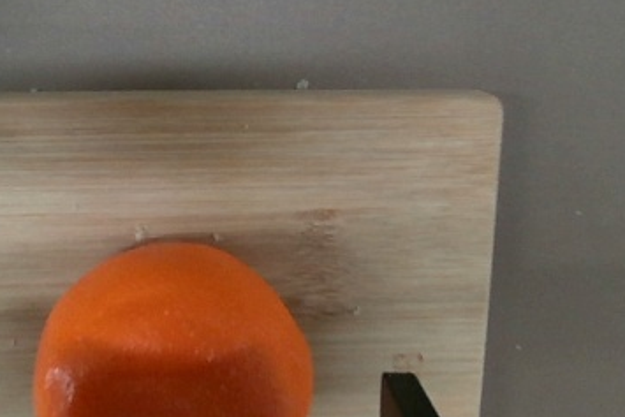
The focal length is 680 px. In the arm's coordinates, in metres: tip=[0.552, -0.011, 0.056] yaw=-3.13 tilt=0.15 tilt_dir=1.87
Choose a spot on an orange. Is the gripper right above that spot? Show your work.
Orange: pixel (175, 377)
Where the gripper would land: (182, 388)
Gap right in the image ≈ -0.002 m
Gap up in the image ≈ 0.004 m
Image right, in the arm's axes = (cos(yaw), sin(yaw)) = (cos(-3.13), sin(-3.13)) = (-1.000, -0.012)
Image up, in the arm's axes = (-sin(yaw), cos(yaw)) = (0.012, -1.000)
Move = gap right × image right + gap up × image up = -0.002 × (-1.000, -0.012) + 0.004 × (0.012, -1.000) = (0.002, -0.004) m
New position = tip + move = (0.552, -0.011) + (0.002, -0.004) = (0.554, -0.015) m
Length of the move = √(0.002² + (-0.004)²) = 0.004 m
Lined up (within 0.02 m)? 0.004 < 0.02, so yes
